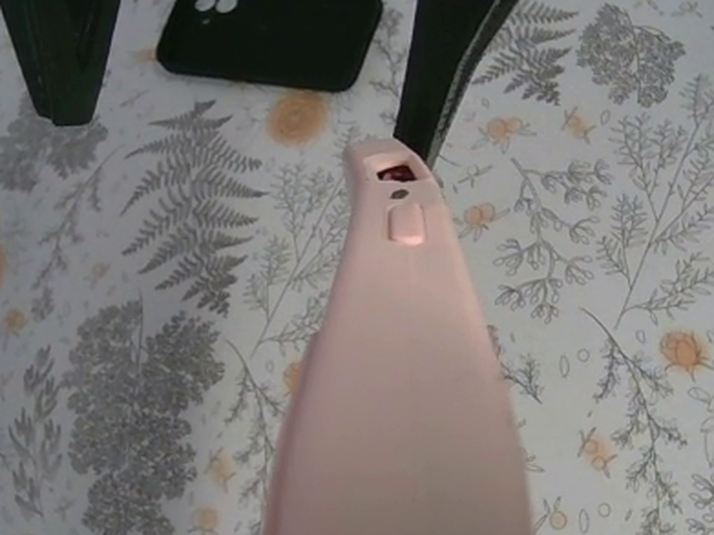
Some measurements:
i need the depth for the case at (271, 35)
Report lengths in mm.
It's about 540 mm away.
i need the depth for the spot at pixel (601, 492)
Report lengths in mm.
It's about 376 mm away.
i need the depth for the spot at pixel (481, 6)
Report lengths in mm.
It's about 151 mm away.
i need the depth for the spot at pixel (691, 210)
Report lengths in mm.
It's about 419 mm away.
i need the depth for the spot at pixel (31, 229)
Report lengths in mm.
It's about 541 mm away.
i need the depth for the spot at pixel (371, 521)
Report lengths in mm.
It's about 61 mm away.
